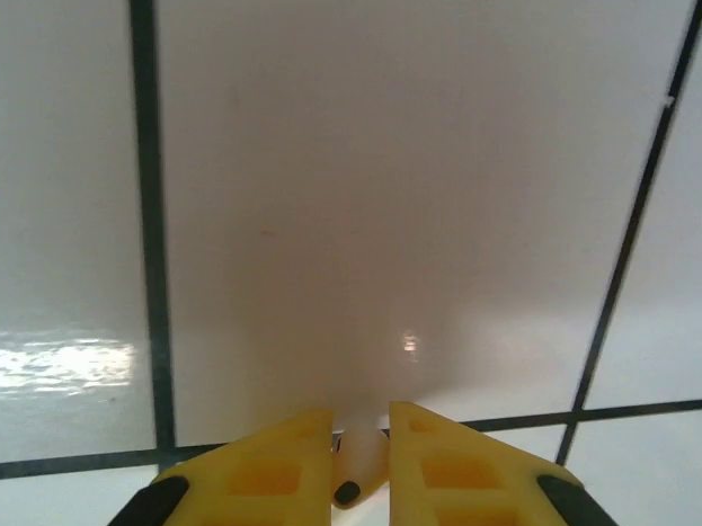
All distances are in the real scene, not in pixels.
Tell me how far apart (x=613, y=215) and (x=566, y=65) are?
0.114ft

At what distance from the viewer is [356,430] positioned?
9.3 cm

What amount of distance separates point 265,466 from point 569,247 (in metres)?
0.08

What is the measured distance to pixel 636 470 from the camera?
13.0 centimetres

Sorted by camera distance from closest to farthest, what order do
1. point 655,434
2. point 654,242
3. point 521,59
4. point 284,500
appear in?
point 284,500 → point 521,59 → point 654,242 → point 655,434

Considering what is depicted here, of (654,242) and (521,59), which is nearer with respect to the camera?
(521,59)

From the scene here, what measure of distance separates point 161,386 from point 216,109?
0.05 meters

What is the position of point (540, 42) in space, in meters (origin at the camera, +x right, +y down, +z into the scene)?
(0.034, -0.040, 0.080)

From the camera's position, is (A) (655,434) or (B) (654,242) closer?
(B) (654,242)

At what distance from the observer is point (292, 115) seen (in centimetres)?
7.4

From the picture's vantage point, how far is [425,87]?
0.255 ft

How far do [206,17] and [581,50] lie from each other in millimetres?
67

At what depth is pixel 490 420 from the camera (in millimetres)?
109

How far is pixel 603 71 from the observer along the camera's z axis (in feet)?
0.28

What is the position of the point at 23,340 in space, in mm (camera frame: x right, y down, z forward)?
(-57, 13, 76)

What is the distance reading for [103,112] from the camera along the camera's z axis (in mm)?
67

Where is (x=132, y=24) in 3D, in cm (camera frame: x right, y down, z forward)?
(-3.2, -3.5, 6.5)

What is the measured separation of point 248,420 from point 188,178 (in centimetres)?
5.1

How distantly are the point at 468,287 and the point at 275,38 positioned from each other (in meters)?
0.06

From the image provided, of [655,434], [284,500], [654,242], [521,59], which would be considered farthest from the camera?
[655,434]

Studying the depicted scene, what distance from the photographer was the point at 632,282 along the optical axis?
0.10m

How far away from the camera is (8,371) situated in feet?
0.25

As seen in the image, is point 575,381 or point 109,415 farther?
point 575,381
